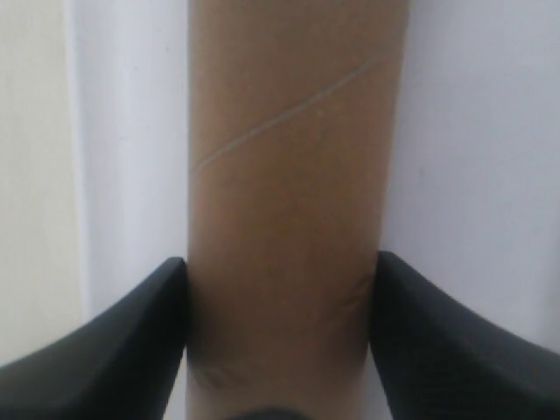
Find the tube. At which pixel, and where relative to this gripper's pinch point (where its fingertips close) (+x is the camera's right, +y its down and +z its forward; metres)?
(297, 158), offset (0.003, -0.039, -0.026)

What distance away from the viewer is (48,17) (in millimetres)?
185

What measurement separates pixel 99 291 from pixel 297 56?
0.157 meters

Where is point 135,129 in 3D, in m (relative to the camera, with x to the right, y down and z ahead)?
(-0.058, -0.025, 0.174)

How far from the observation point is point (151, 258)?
18.5 centimetres

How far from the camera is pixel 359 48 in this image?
0.091 metres

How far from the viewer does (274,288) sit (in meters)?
0.100

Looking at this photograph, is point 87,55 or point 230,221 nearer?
point 230,221

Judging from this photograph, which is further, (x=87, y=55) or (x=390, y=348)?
(x=87, y=55)

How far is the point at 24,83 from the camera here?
0.202 m

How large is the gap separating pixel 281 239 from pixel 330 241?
0.46 inches

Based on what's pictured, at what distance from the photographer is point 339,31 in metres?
0.089

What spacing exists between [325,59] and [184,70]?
0.269 feet

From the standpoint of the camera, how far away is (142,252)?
0.614 ft

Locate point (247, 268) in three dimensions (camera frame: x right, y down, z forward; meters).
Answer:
(-0.007, 0.018, 0.100)

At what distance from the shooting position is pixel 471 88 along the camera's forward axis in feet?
0.383

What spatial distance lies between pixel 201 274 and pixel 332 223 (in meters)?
0.035
